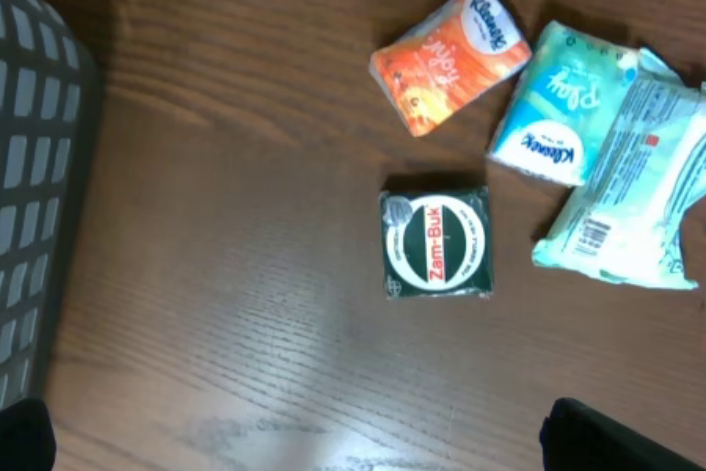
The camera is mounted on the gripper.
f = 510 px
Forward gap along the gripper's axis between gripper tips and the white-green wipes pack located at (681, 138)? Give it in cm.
18.2 centimetres
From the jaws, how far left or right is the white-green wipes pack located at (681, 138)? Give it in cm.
right: 19.5 centimetres
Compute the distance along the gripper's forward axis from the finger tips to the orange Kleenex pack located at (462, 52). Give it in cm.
21.6 centimetres
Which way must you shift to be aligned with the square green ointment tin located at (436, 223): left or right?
right
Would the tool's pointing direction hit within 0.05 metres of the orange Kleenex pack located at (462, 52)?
nope
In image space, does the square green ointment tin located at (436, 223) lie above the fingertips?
yep
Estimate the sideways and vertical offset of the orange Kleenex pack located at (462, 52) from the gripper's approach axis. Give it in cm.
right: 8.9 centimetres; up: 4.7 centimetres
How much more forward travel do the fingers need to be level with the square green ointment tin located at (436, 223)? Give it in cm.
19.9 centimetres
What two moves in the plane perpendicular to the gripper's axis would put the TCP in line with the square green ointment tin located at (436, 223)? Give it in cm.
right: 8.3 centimetres; down: 4.4 centimetres
